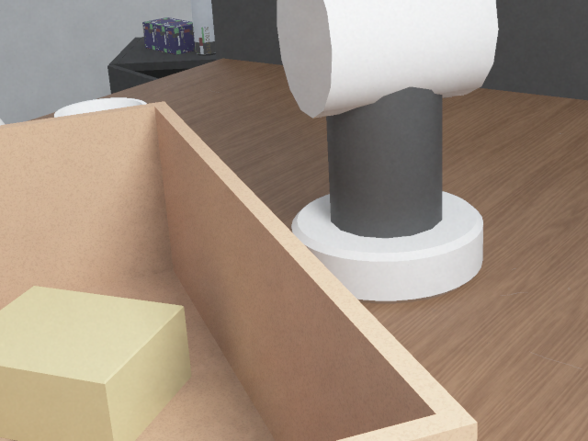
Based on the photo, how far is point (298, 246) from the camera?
389 millimetres

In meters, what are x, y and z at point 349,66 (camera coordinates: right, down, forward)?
(0.032, -0.088, 0.541)

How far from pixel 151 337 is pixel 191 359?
0.227 feet

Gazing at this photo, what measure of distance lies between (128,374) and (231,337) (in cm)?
7.6

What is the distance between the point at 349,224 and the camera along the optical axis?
61.2 cm

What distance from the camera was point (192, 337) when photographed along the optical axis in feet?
1.849

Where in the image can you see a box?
(68,367)

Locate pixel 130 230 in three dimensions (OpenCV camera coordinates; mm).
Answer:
(-109, 6, 632)

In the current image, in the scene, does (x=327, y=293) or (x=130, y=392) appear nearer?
(x=327, y=293)

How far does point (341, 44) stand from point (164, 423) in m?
0.228

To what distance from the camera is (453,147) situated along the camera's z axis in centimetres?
87.6

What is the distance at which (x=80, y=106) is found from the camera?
699mm

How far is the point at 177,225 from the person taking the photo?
0.607 meters

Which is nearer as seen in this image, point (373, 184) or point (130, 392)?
point (130, 392)

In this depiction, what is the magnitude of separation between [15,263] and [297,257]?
297 mm

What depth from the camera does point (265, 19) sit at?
122.0cm

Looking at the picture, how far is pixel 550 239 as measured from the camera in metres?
0.673
